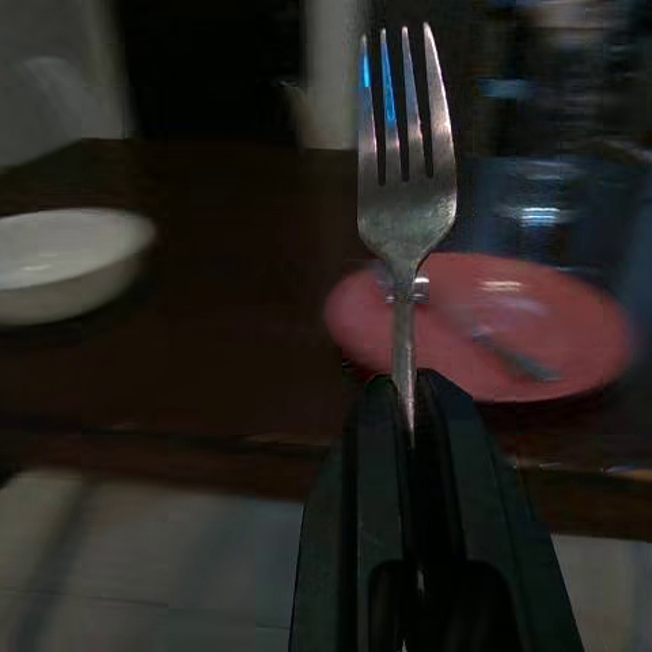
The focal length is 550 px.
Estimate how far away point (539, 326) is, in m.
0.363
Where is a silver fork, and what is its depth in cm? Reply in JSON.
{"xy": [404, 213], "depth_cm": 12.6}
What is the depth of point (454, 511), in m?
0.071
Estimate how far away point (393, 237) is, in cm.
12.5
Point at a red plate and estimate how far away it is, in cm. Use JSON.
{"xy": [537, 311], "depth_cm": 37.6}
